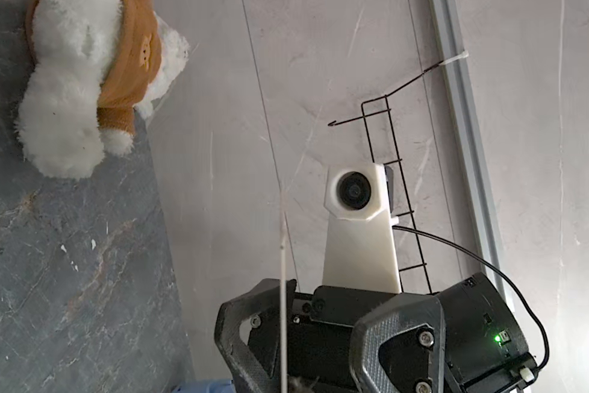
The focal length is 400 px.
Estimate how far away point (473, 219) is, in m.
0.60
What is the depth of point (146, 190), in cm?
58.7
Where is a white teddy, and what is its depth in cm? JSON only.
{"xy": [69, 125], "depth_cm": 33.7}
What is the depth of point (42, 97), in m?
0.33
